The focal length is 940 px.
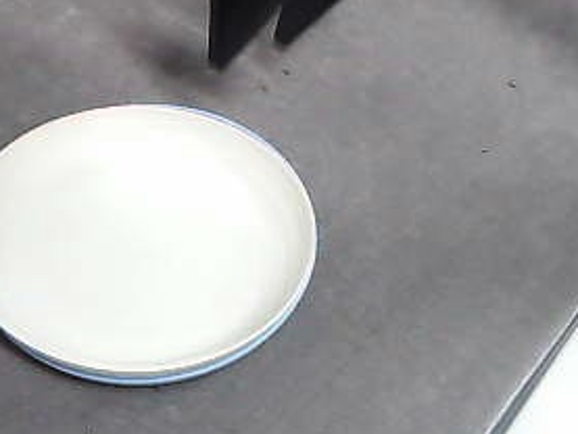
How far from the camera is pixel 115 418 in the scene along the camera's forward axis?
0.503 metres

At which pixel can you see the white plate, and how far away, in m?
[134,238], 0.572 m

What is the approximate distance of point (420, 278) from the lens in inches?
22.67

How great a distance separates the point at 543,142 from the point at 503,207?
0.070 meters

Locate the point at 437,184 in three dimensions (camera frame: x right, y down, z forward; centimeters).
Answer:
(9.7, -2.1, 62.3)

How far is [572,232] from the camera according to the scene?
611mm

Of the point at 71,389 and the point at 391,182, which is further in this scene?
the point at 391,182

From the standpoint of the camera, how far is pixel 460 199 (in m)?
0.618

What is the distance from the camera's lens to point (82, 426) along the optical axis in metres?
0.499

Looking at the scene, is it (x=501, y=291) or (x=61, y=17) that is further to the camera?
(x=61, y=17)

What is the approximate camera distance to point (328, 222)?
596 millimetres

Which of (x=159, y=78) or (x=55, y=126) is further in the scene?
(x=159, y=78)

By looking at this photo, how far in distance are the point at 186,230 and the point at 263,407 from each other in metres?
0.122

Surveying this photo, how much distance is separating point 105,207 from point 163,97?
10.6 centimetres

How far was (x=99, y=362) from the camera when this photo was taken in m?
0.510

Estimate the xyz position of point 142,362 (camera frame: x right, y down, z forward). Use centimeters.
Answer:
(-7.9, 7.8, 51.6)

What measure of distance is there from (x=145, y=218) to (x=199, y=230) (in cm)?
3.5

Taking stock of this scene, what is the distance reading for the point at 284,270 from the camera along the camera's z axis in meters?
0.559
